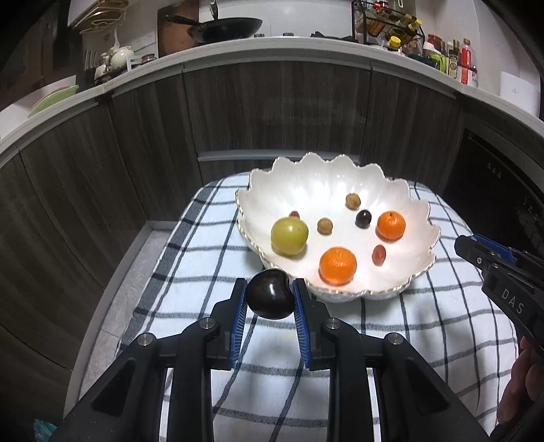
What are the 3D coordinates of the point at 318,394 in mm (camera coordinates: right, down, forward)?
(46, 154, 151)

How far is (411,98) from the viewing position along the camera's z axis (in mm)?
455

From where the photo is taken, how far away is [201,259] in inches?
10.84

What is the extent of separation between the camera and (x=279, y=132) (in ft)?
2.050

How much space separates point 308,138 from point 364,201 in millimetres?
384

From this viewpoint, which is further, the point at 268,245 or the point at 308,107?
the point at 308,107

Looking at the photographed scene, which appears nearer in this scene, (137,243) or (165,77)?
(165,77)

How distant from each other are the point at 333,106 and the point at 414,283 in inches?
21.76

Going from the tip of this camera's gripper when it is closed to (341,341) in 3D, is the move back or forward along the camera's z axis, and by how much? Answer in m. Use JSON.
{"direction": "back", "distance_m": 0.068}

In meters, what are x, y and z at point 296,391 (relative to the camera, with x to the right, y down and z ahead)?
(0.025, 0.151, 0.155)

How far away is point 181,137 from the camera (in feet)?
2.146

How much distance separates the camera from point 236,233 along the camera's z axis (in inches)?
12.33

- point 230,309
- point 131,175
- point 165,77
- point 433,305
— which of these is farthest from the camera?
point 131,175

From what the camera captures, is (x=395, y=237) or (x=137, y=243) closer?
(x=395, y=237)

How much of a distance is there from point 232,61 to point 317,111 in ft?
1.013

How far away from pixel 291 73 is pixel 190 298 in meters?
0.623

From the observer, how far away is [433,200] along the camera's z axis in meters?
0.362

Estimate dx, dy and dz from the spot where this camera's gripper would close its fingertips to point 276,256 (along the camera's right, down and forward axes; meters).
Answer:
(0.008, -0.005, 0.127)

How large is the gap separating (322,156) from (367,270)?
521 millimetres

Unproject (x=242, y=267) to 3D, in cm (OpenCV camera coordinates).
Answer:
(-3.6, 4.5, 26.8)

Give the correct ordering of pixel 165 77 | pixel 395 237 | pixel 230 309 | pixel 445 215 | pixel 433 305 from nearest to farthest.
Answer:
pixel 230 309
pixel 433 305
pixel 395 237
pixel 445 215
pixel 165 77

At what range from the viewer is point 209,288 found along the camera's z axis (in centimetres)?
24.4

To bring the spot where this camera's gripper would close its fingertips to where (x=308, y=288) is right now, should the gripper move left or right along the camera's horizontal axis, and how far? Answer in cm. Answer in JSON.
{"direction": "right", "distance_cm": 3.6}

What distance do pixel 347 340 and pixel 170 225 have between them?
1.077m

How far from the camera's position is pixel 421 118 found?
49.1 centimetres

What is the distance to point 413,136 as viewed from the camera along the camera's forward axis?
1.796 feet

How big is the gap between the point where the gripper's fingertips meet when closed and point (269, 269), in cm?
1.9
